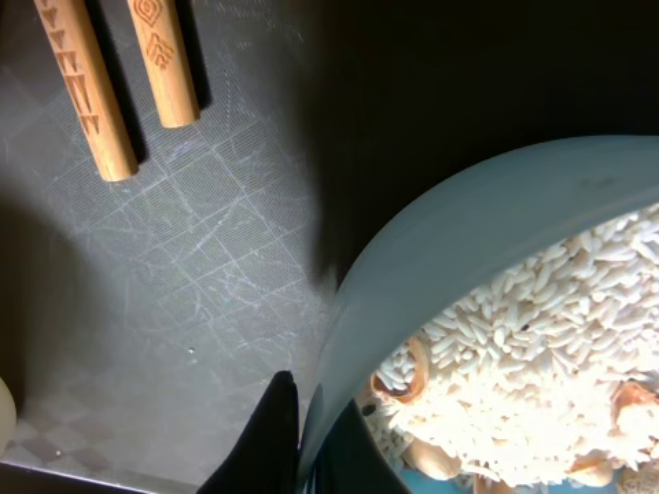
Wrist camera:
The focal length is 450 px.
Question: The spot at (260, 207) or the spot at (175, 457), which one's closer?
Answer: The spot at (260, 207).

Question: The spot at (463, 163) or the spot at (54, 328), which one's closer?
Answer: The spot at (463, 163).

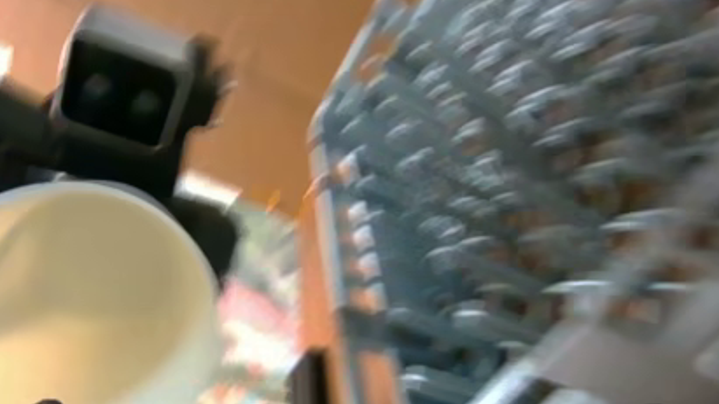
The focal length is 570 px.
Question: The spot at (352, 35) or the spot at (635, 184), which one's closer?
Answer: The spot at (635, 184).

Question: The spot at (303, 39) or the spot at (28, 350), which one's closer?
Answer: The spot at (28, 350).

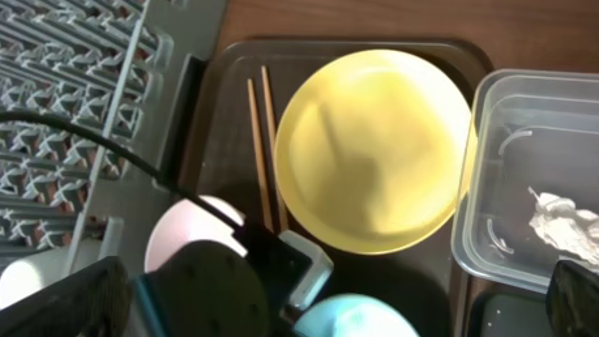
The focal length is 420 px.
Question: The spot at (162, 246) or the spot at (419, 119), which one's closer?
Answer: The spot at (419, 119).

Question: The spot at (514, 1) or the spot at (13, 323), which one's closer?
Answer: The spot at (13, 323).

